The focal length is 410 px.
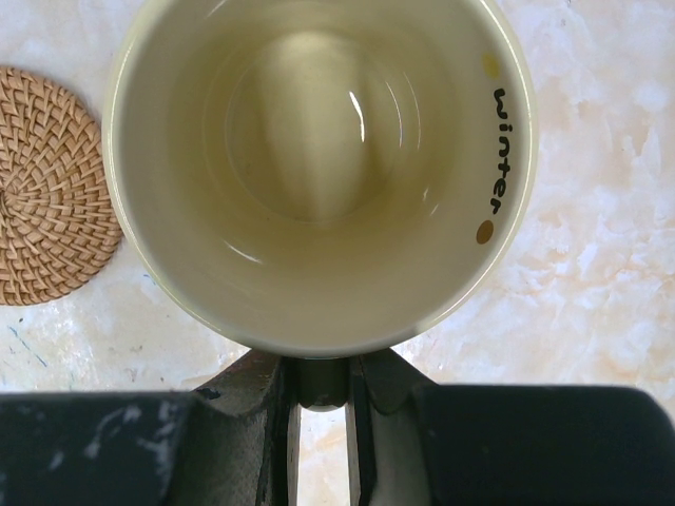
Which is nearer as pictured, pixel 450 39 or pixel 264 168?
pixel 450 39

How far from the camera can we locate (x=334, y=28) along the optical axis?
12.9 cm

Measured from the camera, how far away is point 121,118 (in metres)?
0.08

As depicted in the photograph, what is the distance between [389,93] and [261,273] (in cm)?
7.4

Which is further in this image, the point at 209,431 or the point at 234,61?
the point at 234,61

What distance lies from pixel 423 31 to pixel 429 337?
0.14 m

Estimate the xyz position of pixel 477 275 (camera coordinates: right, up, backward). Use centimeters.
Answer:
(3.1, -0.4, -9.1)

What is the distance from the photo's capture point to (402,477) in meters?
0.05

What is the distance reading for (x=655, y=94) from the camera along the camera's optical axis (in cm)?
19.1

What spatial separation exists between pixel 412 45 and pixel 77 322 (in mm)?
183

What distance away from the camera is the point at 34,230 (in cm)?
17.5

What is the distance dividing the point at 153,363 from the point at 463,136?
6.69 inches

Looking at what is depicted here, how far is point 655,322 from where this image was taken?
21.2cm

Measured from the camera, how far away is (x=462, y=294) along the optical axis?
0.09 m

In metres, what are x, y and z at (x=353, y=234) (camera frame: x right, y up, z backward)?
(0.006, 0.007, -0.139)

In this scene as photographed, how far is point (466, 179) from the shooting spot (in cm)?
10.6

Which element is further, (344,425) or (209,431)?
(344,425)

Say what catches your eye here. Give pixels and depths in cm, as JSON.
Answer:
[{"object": "beige mug", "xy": [317, 158], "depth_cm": 15.1}]
